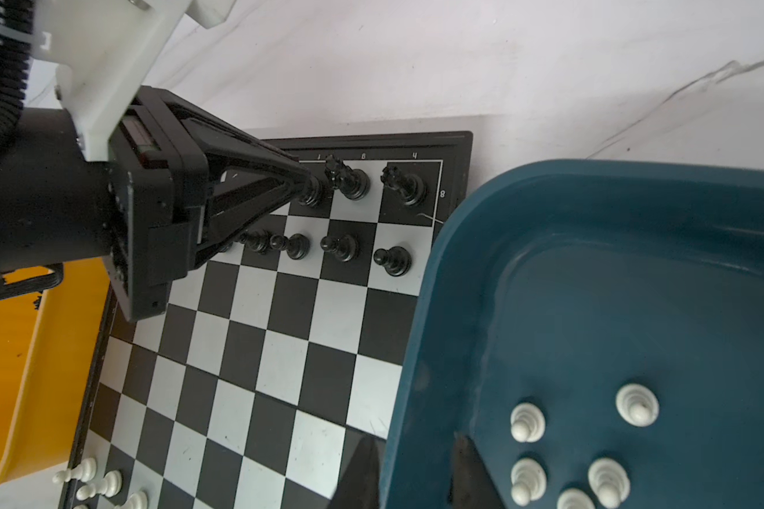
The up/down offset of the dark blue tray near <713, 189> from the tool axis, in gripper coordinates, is 0.044 m up.
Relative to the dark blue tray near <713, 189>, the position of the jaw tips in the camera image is lower.
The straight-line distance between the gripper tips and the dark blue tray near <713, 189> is 0.120 m.
